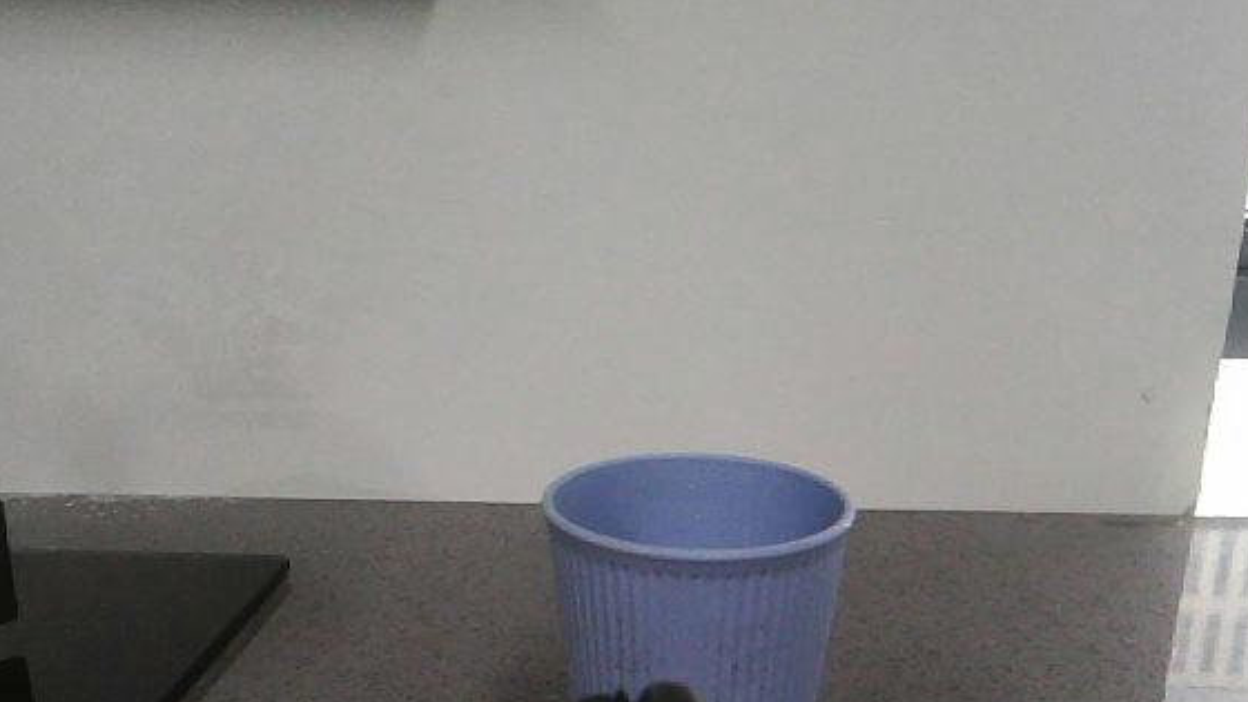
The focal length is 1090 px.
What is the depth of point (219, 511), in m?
0.588
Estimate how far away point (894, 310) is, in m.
0.570
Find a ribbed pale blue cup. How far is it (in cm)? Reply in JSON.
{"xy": [696, 558], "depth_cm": 25.2}
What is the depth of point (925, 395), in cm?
58.4
